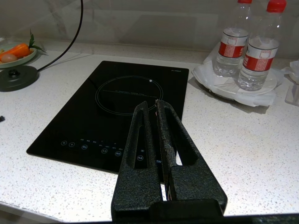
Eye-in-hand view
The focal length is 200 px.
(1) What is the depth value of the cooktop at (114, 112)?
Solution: Maybe 50.9 cm.
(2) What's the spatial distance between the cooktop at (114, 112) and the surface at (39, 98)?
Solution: Estimated: 23.8 cm.
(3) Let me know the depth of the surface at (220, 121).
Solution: Looks like 49.3 cm.
